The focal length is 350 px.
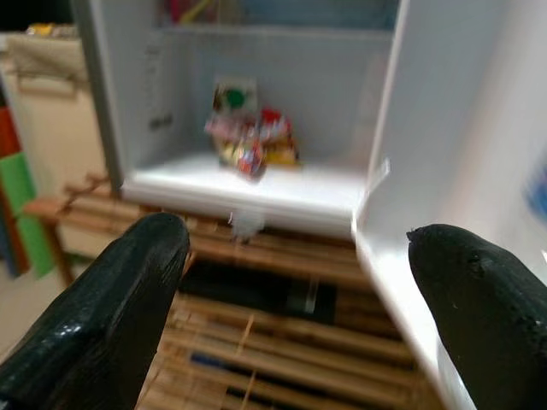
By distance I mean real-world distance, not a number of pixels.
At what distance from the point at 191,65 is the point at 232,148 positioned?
176mm

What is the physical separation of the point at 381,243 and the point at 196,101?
17.51 inches

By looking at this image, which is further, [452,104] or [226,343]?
[226,343]

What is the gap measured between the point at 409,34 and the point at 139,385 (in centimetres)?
23.6

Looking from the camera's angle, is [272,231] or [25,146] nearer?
[272,231]

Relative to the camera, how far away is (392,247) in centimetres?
26.9

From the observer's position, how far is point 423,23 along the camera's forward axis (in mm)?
217

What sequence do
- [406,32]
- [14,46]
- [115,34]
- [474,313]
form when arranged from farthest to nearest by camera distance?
[14,46] > [115,34] > [406,32] > [474,313]

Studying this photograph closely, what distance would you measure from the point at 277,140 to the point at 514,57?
0.343 metres

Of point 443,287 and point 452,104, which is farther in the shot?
point 452,104

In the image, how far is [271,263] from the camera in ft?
1.338

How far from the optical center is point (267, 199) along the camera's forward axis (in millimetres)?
446

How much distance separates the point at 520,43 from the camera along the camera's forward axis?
0.188 metres

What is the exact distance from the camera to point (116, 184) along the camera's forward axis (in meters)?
0.494

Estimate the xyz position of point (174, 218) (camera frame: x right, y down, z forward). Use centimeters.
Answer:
(-2.7, 0.5, 9.4)

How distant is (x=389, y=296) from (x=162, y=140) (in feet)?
1.412

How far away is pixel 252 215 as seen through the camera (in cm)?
45.4

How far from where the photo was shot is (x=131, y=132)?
476 mm

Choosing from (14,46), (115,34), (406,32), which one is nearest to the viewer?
(406,32)

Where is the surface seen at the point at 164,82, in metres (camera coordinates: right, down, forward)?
(-0.168, -0.180, 0.523)

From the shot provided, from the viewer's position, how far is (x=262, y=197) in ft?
1.471

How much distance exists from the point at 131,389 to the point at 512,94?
0.744 ft

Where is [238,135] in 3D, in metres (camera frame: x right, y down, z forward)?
(-0.053, -0.096, 0.506)
